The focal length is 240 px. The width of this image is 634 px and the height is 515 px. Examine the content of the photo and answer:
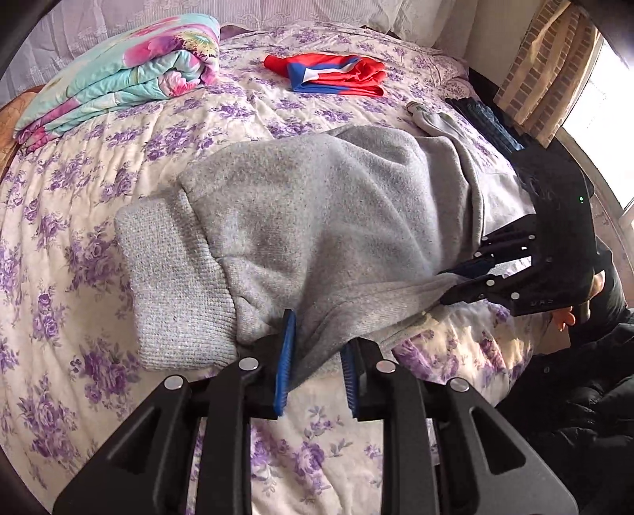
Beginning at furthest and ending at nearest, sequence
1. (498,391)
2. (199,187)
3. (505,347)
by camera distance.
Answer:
(505,347) → (498,391) → (199,187)

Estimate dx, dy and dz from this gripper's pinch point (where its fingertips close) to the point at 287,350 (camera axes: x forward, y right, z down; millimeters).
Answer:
(-41, -10, 0)

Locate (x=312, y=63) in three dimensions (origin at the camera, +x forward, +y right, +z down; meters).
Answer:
(0.390, -0.005, -0.412)

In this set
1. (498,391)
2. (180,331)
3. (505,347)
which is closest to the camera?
(180,331)

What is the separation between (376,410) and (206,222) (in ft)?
0.340

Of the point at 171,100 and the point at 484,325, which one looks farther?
the point at 171,100

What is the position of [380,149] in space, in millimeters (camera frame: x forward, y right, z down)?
(232, 69, -116)

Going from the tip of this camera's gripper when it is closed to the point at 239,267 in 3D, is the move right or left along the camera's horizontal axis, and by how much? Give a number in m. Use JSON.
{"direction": "left", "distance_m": 0.034}

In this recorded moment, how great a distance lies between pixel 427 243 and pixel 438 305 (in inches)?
2.27

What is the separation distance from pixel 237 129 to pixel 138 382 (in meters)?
0.266

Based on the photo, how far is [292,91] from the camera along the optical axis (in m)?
0.359

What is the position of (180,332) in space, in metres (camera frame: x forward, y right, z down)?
(0.085, -0.054, 0.029)

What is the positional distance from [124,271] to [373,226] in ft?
0.619

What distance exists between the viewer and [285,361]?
83mm

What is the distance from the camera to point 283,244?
0.421 feet

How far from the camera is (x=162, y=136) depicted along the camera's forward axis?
0.221 meters

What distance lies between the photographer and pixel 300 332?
0.114 meters

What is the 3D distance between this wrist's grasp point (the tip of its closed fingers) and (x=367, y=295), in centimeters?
3.3

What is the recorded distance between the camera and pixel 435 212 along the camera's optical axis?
0.756 ft

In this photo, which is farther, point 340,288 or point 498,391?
point 498,391

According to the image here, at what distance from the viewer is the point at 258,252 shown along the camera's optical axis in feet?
0.394

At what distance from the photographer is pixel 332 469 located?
0.101 metres

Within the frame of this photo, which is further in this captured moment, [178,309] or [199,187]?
[199,187]

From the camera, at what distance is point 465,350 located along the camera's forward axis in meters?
0.170

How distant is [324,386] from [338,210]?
0.112 metres

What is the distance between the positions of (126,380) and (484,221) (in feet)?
1.147

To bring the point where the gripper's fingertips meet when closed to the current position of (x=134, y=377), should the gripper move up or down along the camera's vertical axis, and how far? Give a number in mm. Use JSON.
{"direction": "down", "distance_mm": 39}
